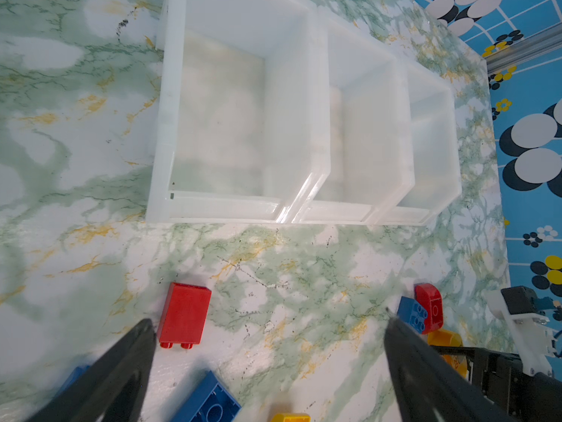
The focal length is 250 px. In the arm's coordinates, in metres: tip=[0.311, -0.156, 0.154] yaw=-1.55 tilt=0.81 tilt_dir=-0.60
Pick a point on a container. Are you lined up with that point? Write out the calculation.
Container: at (241, 164)
Going straight down, the gripper lands at: (177, 277)
Gap right in the picture ~ 0.055 m
Gap up in the picture ~ 0.098 m
Picture right, in the arm's axes = (cos(yaw), sin(yaw)) = (cos(-1.55), sin(-1.55)) = (0.021, -1.000)
Picture up, in the arm's axes = (-sin(yaw), cos(yaw)) = (1.000, 0.021)
Move = gap right * picture right + gap up * picture up = 0.055 * (0.021, -1.000) + 0.098 * (1.000, 0.021) = (0.099, -0.053) m
Target = tip + move = (0.311, -0.156) + (0.099, -0.053) = (0.410, -0.209) m
Distance to move = sqrt(0.099**2 + (-0.053)**2) = 0.112 m
Lined up (within 0.02 m)? 0.112 >= 0.02, so no
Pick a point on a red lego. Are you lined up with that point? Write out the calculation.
Red lego: at (189, 298)
Going straight down, the gripper lands at: (177, 277)
Gap right in the picture ~ 0.006 m
Gap up in the picture ~ -0.014 m
Picture right, in the arm's axes = (cos(yaw), sin(yaw)) = (cos(-1.55), sin(-1.55)) = (0.021, -1.000)
Picture up, in the arm's axes = (-sin(yaw), cos(yaw)) = (1.000, 0.021)
Move = gap right * picture right + gap up * picture up = 0.006 * (0.021, -1.000) + (-0.014) * (1.000, 0.021) = (-0.014, -0.006) m
Target = tip + move = (0.311, -0.156) + (-0.014, -0.006) = (0.297, -0.162) m
Distance to move = sqrt((-0.014)**2 + (-0.006)**2) = 0.015 m
Lined up (within 0.02 m)? 0.015 < 0.02, so yes
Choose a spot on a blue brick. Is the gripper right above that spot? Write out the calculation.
Blue brick: at (211, 408)
Going straight down, the gripper lands at: (177, 277)
Gap right in the picture ~ 0.027 m
Gap up in the picture ~ -0.094 m
Picture right, in the arm's axes = (cos(yaw), sin(yaw)) = (cos(-1.55), sin(-1.55)) = (0.021, -1.000)
Picture up, in the arm's axes = (-sin(yaw), cos(yaw)) = (1.000, 0.021)
Move = gap right * picture right + gap up * picture up = 0.027 * (0.021, -1.000) + (-0.094) * (1.000, 0.021) = (-0.093, -0.029) m
Target = tip + move = (0.311, -0.156) + (-0.093, -0.029) = (0.218, -0.185) m
Distance to move = sqrt((-0.093)**2 + (-0.029)**2) = 0.097 m
Lined up (within 0.02 m)? 0.097 >= 0.02, so no
